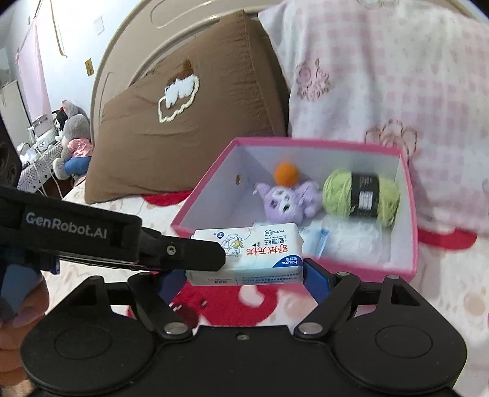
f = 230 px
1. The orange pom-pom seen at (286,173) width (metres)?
0.044 m
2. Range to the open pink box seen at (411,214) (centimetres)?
20.4 cm
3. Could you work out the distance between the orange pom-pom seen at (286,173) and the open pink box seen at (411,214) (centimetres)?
21.5 cm
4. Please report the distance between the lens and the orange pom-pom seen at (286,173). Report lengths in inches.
14.6 in
